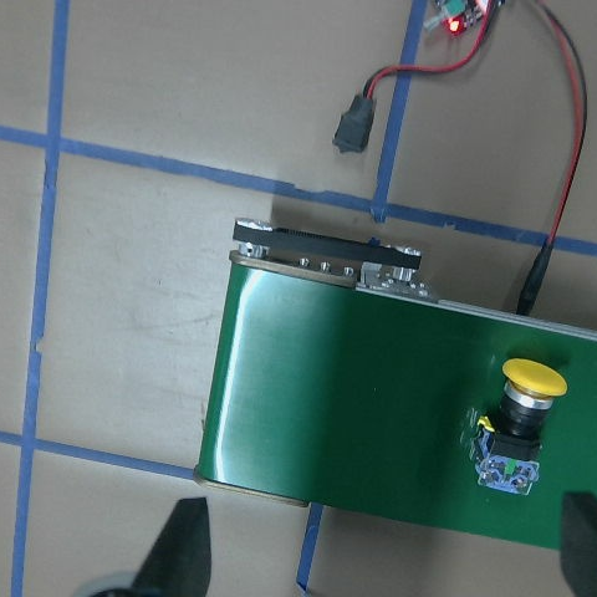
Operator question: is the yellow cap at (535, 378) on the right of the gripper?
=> Yes.
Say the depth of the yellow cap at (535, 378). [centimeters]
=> 34.6 cm.
